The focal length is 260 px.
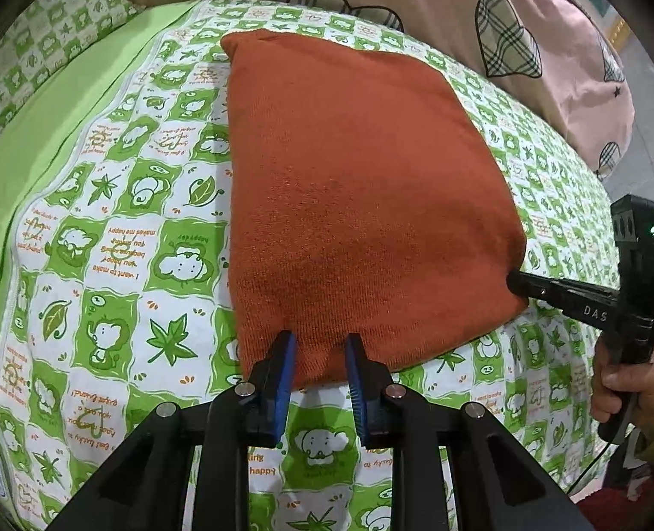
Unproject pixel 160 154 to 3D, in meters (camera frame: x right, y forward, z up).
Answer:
(-0.123, 0.157, 0.084)

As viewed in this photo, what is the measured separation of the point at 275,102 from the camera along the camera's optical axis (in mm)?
148

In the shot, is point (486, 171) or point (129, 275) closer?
point (129, 275)

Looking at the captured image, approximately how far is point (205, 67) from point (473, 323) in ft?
1.10

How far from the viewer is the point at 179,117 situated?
0.17 m

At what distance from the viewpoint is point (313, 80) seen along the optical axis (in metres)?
0.17

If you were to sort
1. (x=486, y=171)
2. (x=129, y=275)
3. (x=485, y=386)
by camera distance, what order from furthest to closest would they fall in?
(x=486, y=171), (x=485, y=386), (x=129, y=275)

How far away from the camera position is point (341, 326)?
0.13m

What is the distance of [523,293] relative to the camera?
0.17 m

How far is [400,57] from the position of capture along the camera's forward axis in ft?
0.73

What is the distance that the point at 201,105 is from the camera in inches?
7.34

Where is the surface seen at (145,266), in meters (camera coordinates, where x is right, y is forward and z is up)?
(-0.104, 0.126, 0.000)

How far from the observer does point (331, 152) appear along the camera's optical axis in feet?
0.46

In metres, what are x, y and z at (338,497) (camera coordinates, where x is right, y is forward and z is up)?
(0.007, 0.101, -0.124)

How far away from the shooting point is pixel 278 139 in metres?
0.14

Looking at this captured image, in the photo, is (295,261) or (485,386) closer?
(295,261)

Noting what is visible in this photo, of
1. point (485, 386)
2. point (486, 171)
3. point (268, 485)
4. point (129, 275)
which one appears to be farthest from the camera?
point (486, 171)

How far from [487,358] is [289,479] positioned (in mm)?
158

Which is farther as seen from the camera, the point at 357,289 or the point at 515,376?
the point at 515,376

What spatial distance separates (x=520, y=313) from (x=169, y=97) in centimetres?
38.1

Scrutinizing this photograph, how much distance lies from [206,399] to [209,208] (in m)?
0.11

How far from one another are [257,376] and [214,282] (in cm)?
7.1

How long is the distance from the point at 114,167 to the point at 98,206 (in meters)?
0.04
